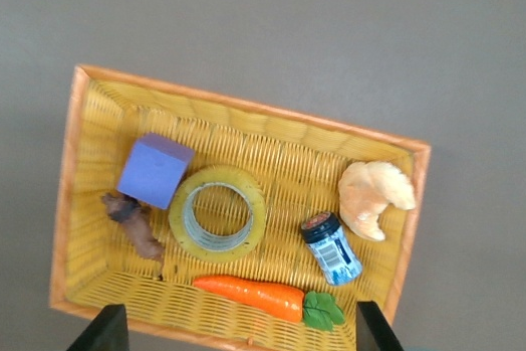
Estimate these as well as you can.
**What's the purple cube's width? Measure in cm.**
5.8 centimetres

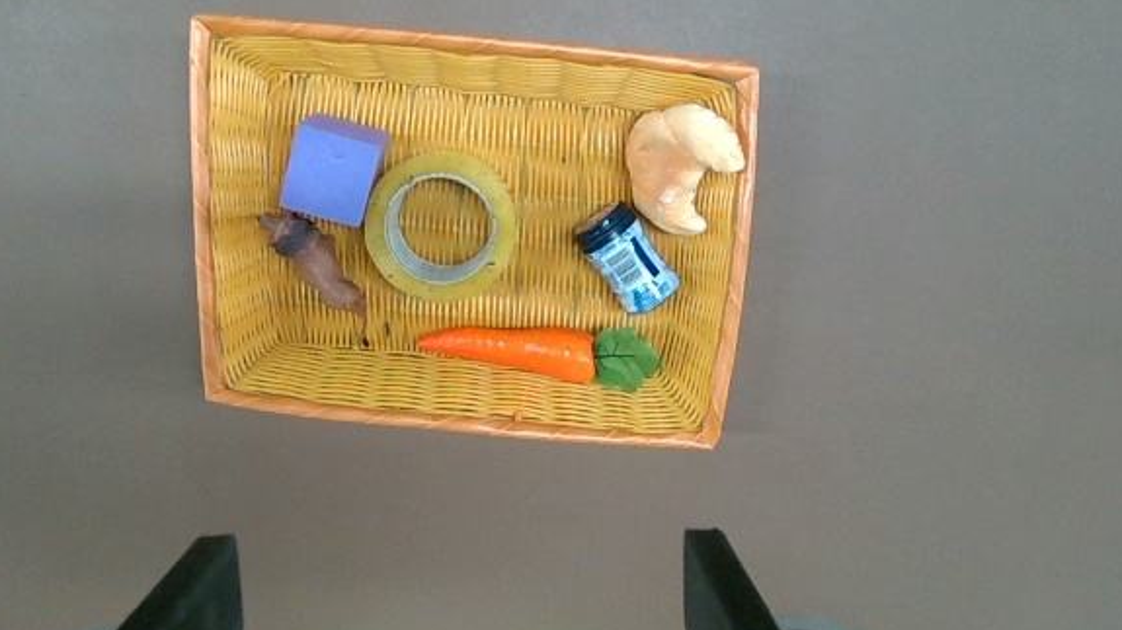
**What's the tape's width? Measure in cm.**
11.1 centimetres

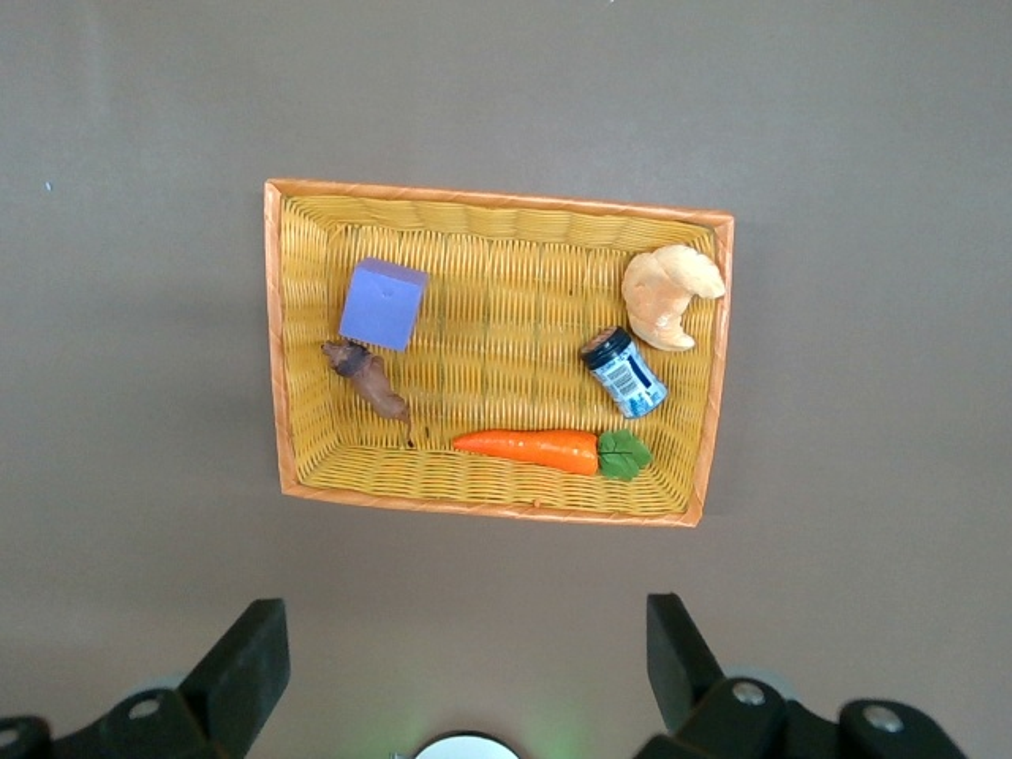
**What's the basket's width? Measure in cm.**
28.0 centimetres

